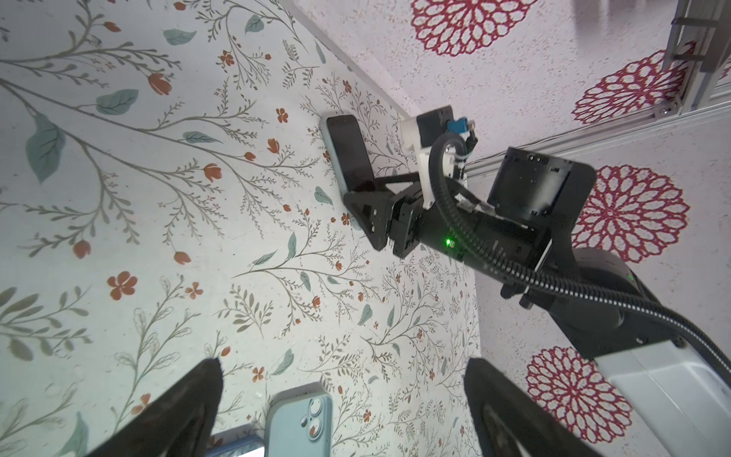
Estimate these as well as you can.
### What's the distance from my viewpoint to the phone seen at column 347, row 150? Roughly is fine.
around 14in

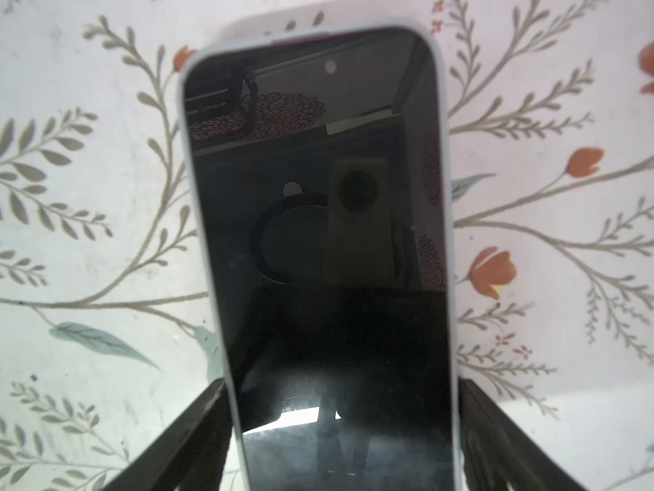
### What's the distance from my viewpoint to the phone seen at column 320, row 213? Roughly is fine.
around 3in

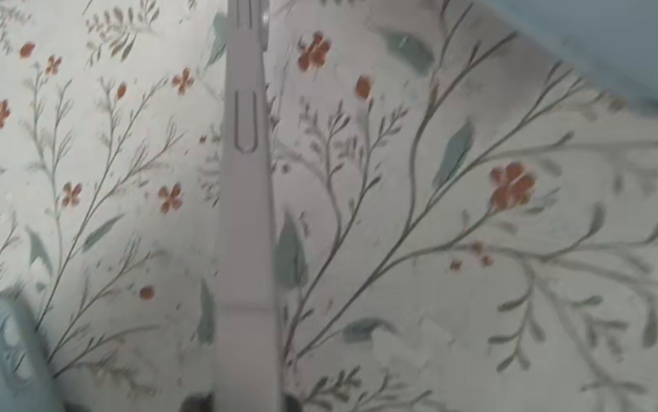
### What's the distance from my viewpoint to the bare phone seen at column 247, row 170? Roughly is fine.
around 3in

